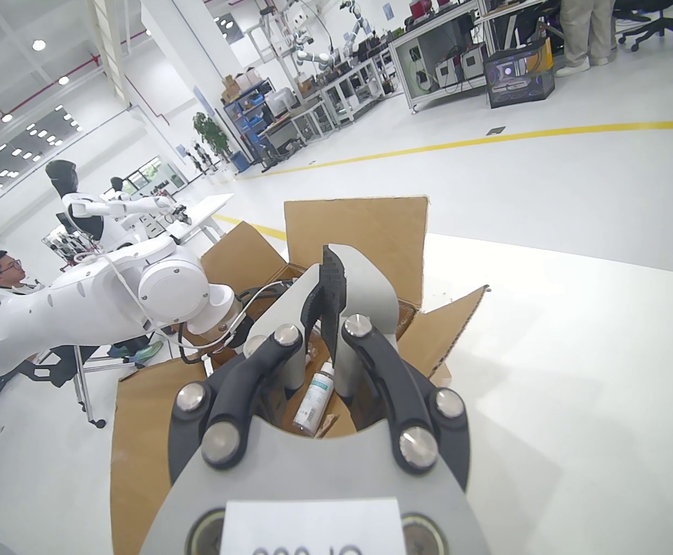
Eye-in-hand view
Going by depth from the camera, is the spot at column 81, row 6 the nearer one relative to the spot at column 570, row 169? True or false? False.
The spot at column 81, row 6 from the spot at column 275, row 346, distance, in feet? They're about 26.7 feet apart.
How far does the spot at column 232, row 146 lie from the point of view of this shot, in feet? It's roughly 18.9 feet from the lens.
the depth at the spot at column 275, row 346, in feet? Estimated at 0.3 feet.
Estimate the distance from the camera to the spot at column 62, row 63. Use feet. Somewhere near 15.3 feet.
The spot at column 75, row 67 to the spot at column 62, row 63, how far, in feet? 1.3 feet or so.
For this image, determine the depth of the spot at column 75, row 67. Use feet. Depth: 16.4 feet.
What is the depth value of the spot at column 272, row 20, in feet? 14.9 feet or so.
